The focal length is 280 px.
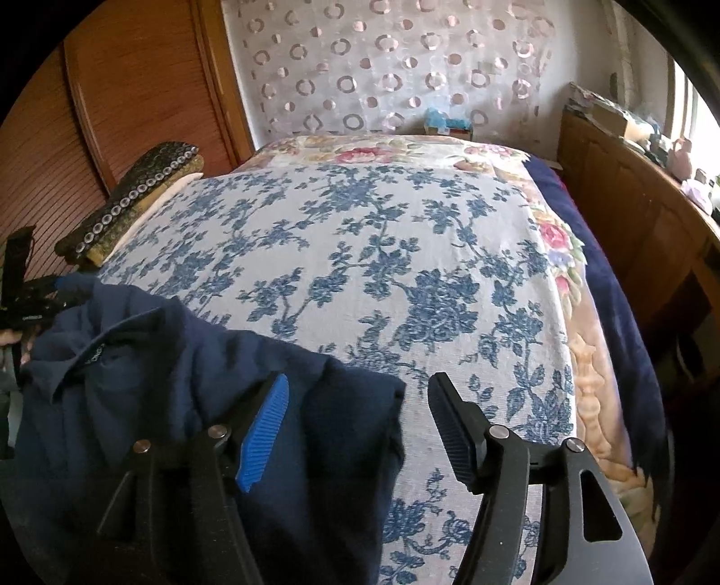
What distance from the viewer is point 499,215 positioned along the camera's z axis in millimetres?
283

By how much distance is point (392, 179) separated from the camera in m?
0.351

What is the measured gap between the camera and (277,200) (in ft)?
1.138

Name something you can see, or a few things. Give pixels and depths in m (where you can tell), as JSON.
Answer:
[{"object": "bed", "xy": [405, 252], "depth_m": 0.254}, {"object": "crumpled navy garment", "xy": [180, 383]}, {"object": "dark blue blanket", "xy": [608, 279]}]

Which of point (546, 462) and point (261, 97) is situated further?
point (261, 97)

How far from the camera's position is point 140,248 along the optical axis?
0.313m

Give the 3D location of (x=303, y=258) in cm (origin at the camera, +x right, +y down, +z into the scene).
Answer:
(-4.9, -4.9, 26.2)

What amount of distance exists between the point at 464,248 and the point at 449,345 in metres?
0.110

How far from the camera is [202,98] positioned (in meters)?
0.879

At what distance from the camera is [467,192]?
0.317 metres

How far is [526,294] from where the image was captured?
209 millimetres

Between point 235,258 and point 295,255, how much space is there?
64mm

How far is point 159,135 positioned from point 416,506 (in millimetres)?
1270

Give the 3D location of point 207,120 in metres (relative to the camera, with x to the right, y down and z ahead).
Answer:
(-0.676, -0.866, 0.961)

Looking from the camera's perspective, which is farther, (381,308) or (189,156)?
(189,156)

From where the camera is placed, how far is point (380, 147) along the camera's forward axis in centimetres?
114.0

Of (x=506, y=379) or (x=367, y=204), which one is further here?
(x=367, y=204)

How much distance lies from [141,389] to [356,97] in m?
2.098
